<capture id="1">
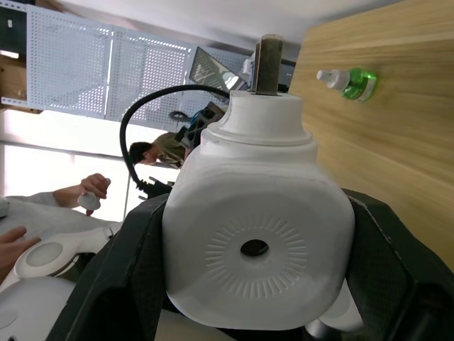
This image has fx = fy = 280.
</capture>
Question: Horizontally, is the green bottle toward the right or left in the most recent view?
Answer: right

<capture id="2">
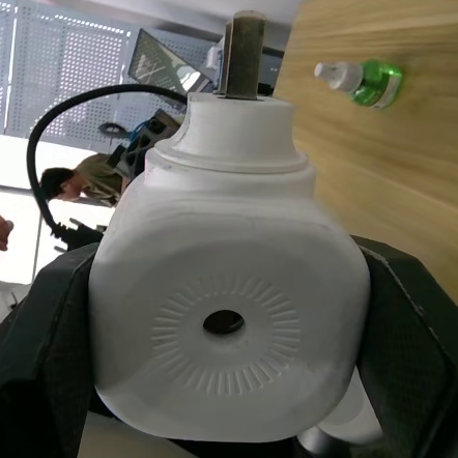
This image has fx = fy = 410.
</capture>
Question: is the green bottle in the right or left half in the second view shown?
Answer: right

